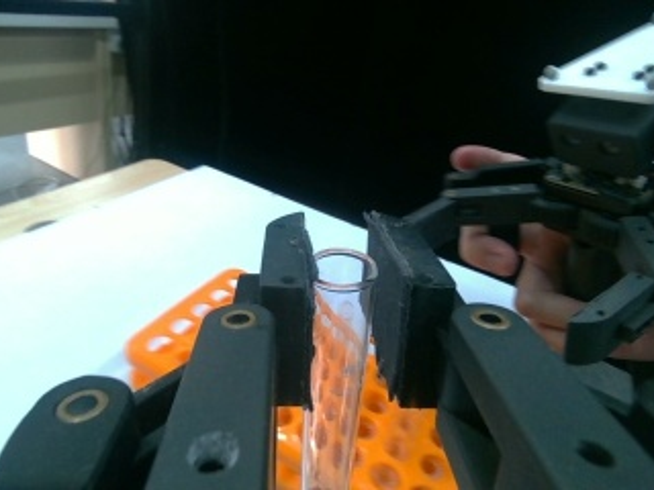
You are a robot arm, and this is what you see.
Input: The point at [434, 72]: more than 90 inches from the lens or not?
Output: nope
Input: What is the true 3D distance from the point at [446, 162] to the point at [307, 331]?
Output: 42.4 inches
Input: How far would I have to move to get from the point at [76, 188] to the point at [88, 111] in a straight line?
Output: 53.2 inches
Input: how far is it the point at [434, 72] to the point at [354, 258]
Output: 41.6 inches
Input: Is it the point at [27, 82] or the point at [88, 111] that's closer to the camera?
Output: the point at [27, 82]
Input: Okay, the point at [76, 188] versus the point at [307, 331]: which one's closer to the camera?
Output: the point at [307, 331]
Input: Please tell me the depth of the point at [354, 258] as seen from the camera.
Output: 3.8 inches
